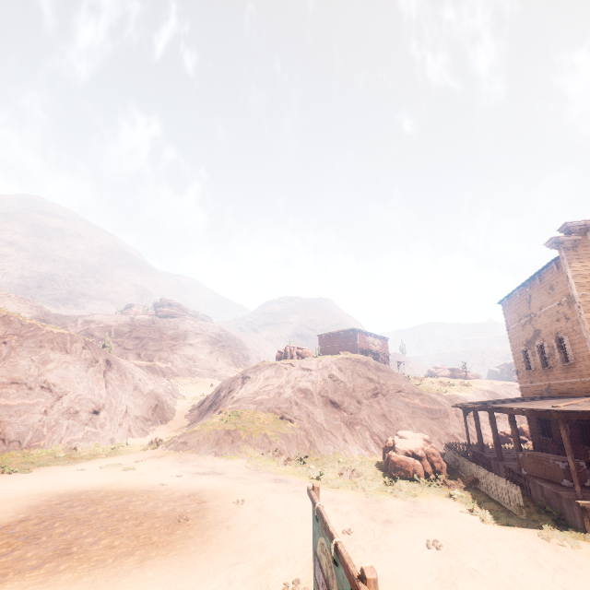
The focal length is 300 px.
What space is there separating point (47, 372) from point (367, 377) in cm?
2745

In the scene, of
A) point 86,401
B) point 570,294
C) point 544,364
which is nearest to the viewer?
point 570,294

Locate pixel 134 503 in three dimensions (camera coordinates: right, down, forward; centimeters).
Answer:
(-616, 799, 1129)

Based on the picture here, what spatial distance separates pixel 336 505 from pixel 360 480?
3812 mm

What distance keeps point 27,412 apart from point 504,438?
37328 mm

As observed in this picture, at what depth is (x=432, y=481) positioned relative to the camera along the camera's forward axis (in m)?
14.0

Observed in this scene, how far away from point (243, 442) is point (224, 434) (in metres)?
1.72

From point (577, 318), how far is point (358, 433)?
1544 cm

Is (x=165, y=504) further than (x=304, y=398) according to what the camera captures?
No

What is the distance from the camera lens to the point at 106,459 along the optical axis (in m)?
18.7

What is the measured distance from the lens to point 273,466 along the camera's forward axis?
666 inches

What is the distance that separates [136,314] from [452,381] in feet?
215

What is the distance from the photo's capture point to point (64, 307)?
2869 inches

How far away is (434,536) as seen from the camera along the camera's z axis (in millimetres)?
9016

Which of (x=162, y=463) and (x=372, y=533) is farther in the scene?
(x=162, y=463)

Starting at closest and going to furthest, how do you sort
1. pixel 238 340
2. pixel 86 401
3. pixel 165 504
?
pixel 165 504, pixel 86 401, pixel 238 340

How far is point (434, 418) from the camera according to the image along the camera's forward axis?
2627 centimetres

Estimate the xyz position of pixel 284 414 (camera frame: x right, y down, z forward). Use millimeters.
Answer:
(-866, 9757, 24109)

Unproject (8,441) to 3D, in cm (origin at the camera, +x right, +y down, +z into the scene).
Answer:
(-1872, 956, 1930)

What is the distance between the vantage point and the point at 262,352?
238ft

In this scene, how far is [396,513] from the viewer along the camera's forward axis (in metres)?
10.7

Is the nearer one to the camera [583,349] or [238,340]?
[583,349]

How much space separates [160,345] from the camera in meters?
57.4
